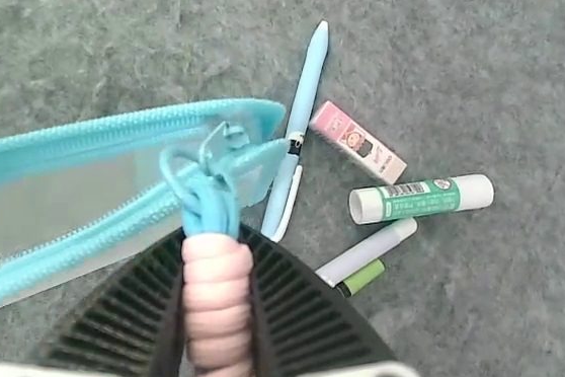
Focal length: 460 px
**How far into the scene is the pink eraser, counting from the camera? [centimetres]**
25.4 cm.

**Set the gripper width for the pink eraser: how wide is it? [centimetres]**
1.7 cm.

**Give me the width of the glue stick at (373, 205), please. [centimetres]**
1.9 cm.

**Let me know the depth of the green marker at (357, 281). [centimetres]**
25.6 cm.

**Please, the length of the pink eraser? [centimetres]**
5.9 cm.

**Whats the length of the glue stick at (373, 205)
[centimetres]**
8.4 cm.

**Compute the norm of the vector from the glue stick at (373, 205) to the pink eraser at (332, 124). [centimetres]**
5.0 cm.

